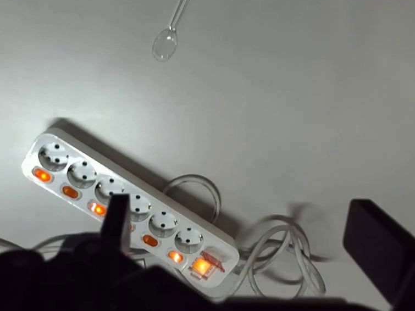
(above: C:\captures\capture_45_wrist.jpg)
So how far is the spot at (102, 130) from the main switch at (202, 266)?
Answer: Roughly 23.0 cm in a straight line.
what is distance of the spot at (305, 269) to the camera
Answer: Its depth is about 59.8 cm.
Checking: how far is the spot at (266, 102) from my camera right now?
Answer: 54.2 cm from the camera.
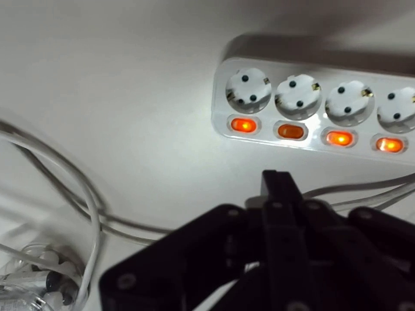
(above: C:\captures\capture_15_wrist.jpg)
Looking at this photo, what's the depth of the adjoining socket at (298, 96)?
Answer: That's 27.6 cm.
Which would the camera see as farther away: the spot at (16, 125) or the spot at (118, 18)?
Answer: the spot at (16, 125)
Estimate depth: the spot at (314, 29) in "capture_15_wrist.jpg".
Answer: I'd estimate 27.8 cm.
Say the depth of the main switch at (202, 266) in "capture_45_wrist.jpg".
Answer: Roughly 55.4 cm from the viewpoint.
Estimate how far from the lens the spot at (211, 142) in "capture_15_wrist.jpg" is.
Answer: Depth: 33.1 cm.
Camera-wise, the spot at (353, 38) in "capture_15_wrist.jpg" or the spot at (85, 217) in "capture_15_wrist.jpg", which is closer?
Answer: The spot at (353, 38) in "capture_15_wrist.jpg".
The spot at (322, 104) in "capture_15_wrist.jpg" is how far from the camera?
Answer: Approximately 26.1 cm.
